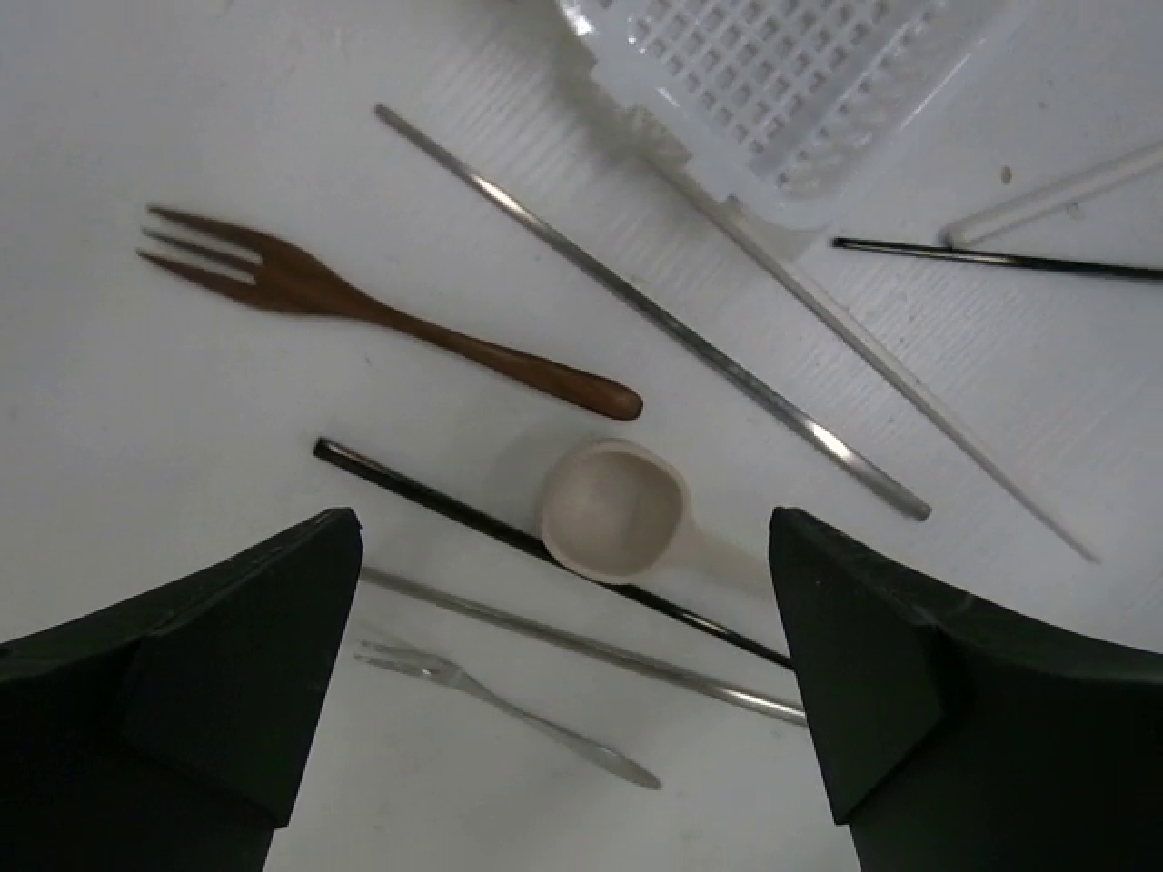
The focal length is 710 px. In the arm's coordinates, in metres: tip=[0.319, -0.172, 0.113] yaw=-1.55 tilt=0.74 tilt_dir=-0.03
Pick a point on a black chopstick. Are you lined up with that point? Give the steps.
Black chopstick: pixel (417, 491)
Going straight down, the gripper lands at: (558, 449)
Gap right in the picture: about -0.049 m
Gap up in the picture: about -0.013 m
Picture right, in the arm's axes = (cos(yaw), sin(yaw)) = (cos(-1.55), sin(-1.55)) = (0.021, -1.000)
Picture up, in the arm's axes = (-sin(yaw), cos(yaw)) = (1.000, 0.021)
Move = gap right * picture right + gap up * picture up = -0.049 * (0.021, -1.000) + (-0.013) * (1.000, 0.021) = (-0.014, 0.049) m
New position = tip + move = (0.319, -0.172) + (-0.014, 0.049) = (0.305, -0.123) m
Distance to move = sqrt((-0.014)^2 + 0.049^2) = 0.051 m
Lined up (within 0.02 m)? 0.051 >= 0.02, so no
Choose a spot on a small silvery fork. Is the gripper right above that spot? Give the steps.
Small silvery fork: pixel (507, 700)
Going straight down, the gripper lands at: (558, 449)
Gap right in the picture: about -0.021 m
Gap up in the picture: about -0.096 m
Picture right, in the arm's axes = (cos(yaw), sin(yaw)) = (cos(-1.55), sin(-1.55)) = (0.021, -1.000)
Picture up, in the arm's axes = (-sin(yaw), cos(yaw)) = (1.000, 0.021)
Move = gap right * picture right + gap up * picture up = -0.021 * (0.021, -1.000) + (-0.096) * (1.000, 0.021) = (-0.096, 0.019) m
New position = tip + move = (0.319, -0.172) + (-0.096, 0.019) = (0.223, -0.153) m
Distance to move = sqrt((-0.096)^2 + 0.019^2) = 0.098 m
Lined up (within 0.02 m)? 0.098 >= 0.02, so no
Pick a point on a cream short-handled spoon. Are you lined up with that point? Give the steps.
Cream short-handled spoon: pixel (616, 509)
Going straight down, the gripper lands at: (558, 449)
Gap right in the picture: about 0.020 m
Gap up in the picture: about -0.020 m
Picture right, in the arm's axes = (cos(yaw), sin(yaw)) = (cos(-1.55), sin(-1.55)) = (0.021, -1.000)
Picture up, in the arm's axes = (-sin(yaw), cos(yaw)) = (1.000, 0.021)
Move = gap right * picture right + gap up * picture up = 0.020 * (0.021, -1.000) + (-0.020) * (1.000, 0.021) = (-0.020, -0.020) m
New position = tip + move = (0.319, -0.172) + (-0.020, -0.020) = (0.299, -0.192) m
Distance to move = sqrt((-0.020)^2 + (-0.020)^2) = 0.028 m
Lined up (within 0.02 m)? 0.028 >= 0.02, so no
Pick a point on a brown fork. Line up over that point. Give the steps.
Brown fork: pixel (366, 309)
Going straight down, the gripper lands at: (558, 449)
Gap right in the picture: about -0.062 m
Gap up in the picture: about 0.048 m
Picture right, in the arm's axes = (cos(yaw), sin(yaw)) = (cos(-1.55), sin(-1.55)) = (0.021, -1.000)
Picture up, in the arm's axes = (-sin(yaw), cos(yaw)) = (1.000, 0.021)
Move = gap right * picture right + gap up * picture up = -0.062 * (0.021, -1.000) + 0.048 * (1.000, 0.021) = (0.047, 0.063) m
New position = tip + move = (0.319, -0.172) + (0.047, 0.063) = (0.366, -0.109) m
Distance to move = sqrt(0.047^2 + 0.063^2) = 0.079 m
Already lined up (within 0.02 m)? 0.079 >= 0.02, so no
